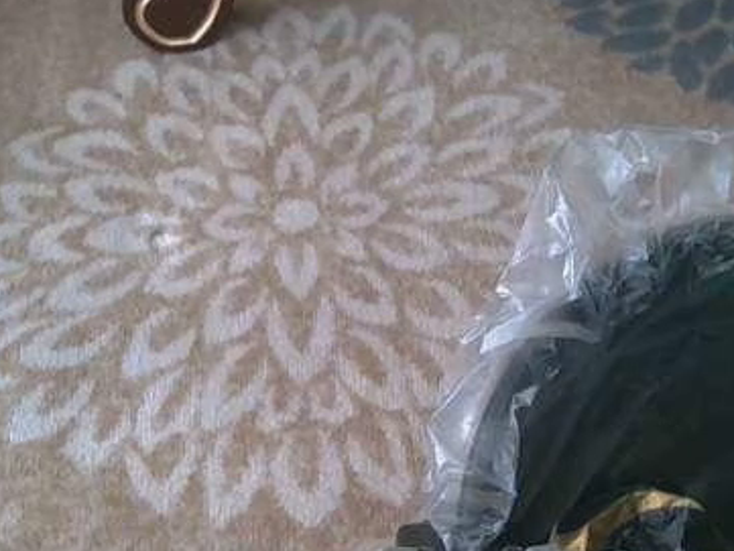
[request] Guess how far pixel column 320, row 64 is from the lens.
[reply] Roughly 653 mm.
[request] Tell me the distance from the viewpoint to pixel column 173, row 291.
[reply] Roughly 529 mm.
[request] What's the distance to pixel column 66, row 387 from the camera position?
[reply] Roughly 490 mm.
